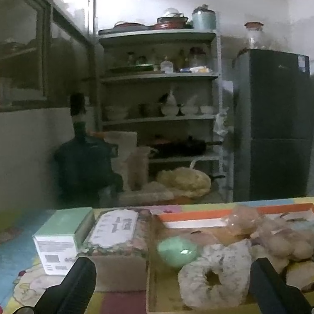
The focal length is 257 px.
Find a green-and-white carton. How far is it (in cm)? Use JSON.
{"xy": [62, 243], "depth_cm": 30.3}
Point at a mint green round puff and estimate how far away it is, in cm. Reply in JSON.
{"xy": [178, 251], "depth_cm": 31.2}
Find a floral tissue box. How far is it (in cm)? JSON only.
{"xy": [118, 240], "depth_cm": 29.7}
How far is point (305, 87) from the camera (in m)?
1.772
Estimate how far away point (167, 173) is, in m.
1.577
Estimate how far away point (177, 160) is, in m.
2.052
